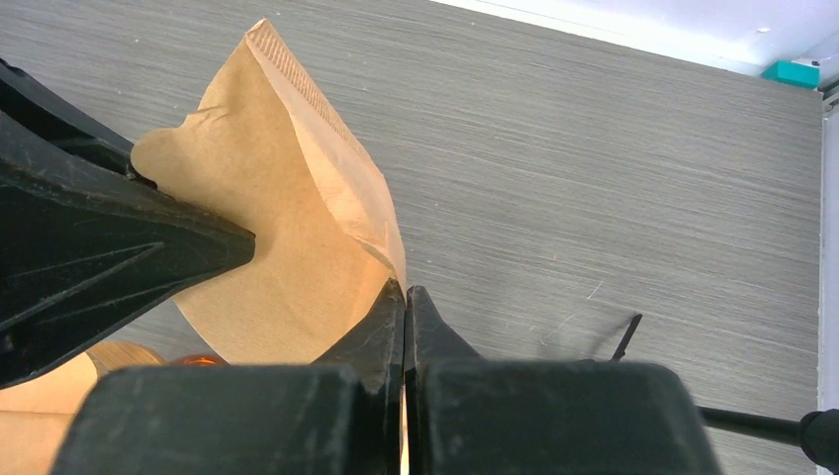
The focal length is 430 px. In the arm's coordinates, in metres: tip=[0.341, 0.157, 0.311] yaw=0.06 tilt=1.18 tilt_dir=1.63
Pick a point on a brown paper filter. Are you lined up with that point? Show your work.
Brown paper filter: pixel (263, 160)
Spot straight below the gripper: (405, 294)
Error right in the picture ≈ -0.045 m
Error up in the picture ≈ 0.038 m
Picture right, in the arm's axes = (cos(yaw), sin(yaw)) = (cos(0.06), sin(0.06)) = (0.998, 0.060)
Picture up, in the arm's axes = (-sin(yaw), cos(yaw)) = (-0.060, 0.998)
Move = error right × picture right + error up × picture up = -0.045 × (0.998, 0.060) + 0.038 × (-0.060, 0.998) = (-0.047, 0.035) m
Target = tip + move = (0.341, 0.157) + (-0.047, 0.035) = (0.294, 0.192) m
Distance to move = √((-0.047)² + 0.035²) = 0.059 m
Lined up (within 0.02 m)? 0.059 ≥ 0.02, so no
